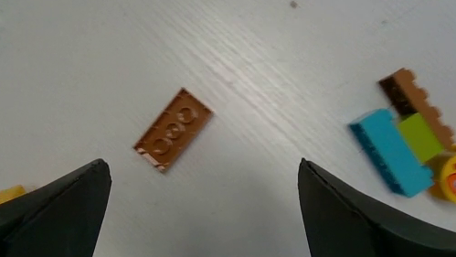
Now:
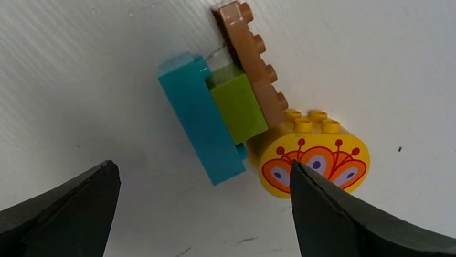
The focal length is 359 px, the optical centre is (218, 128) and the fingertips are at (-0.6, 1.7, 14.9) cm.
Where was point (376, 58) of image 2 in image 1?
out of view
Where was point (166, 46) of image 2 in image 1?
[353, 110]
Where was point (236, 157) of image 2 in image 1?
[424, 175]
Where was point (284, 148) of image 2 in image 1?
out of view
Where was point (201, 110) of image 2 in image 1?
[392, 140]
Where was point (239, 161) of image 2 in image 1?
[427, 178]
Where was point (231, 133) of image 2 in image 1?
[417, 156]
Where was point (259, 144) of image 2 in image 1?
[439, 163]
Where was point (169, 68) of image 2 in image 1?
[359, 119]
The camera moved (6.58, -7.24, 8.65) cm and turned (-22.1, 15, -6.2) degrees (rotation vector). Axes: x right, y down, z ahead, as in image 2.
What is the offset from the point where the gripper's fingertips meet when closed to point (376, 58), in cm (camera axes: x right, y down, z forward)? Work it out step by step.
Same point in image 1: out of view, so can't triangulate
Estimated depth ~ 21.0 cm
Right of the camera = (x - centre x) * depth / focal length = (376 - 218) * 21.0 / 359 = 9.2 cm
Down from the camera = (y - centre y) * depth / focal length = (58 - 128) * 21.0 / 359 = -4.1 cm
Offset = (right, down, depth) - fingertips = (9.2, -4.1, 21.0) - (-0.6, 1.7, 14.9) = (9.8, -5.8, 6.1) cm
Is that point where the fingertips would close? no
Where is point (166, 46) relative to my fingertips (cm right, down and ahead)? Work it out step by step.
Same point in image 1: (353, 110)
Lens distortion: small
Without the rotation = (353, 110) rotated by (22.1, -15, 6.2) degrees = (268, -23)
Shift in x = 268 - 166 = 102 px
Pixels from centre = 268 - 218 = 50 px
Depth = (focal length * move right - pixels from centre * move ahead) / shift = (359 * 6.58 - 50 * 8.65) / 102 = (2362.22 - 432.5) / 102 = 1929.72 / 102 = 18.9 cm
Right of the camera = (x - centre x) * depth / focal length = (166 - 218) * 18.9 / 359 = -2.7 cm
Down from the camera = (y - centre y) * depth / focal length = (46 - 128) * 18.9 / 359 = -4.3 cm
Offset = (right, down, depth) - fingertips = (-2.7, -4.3, 18.9) - (-0.6, 1.7, 14.9) = (-2.1, -6.0, 4.0) cm
Is that point where the fingertips would close? no
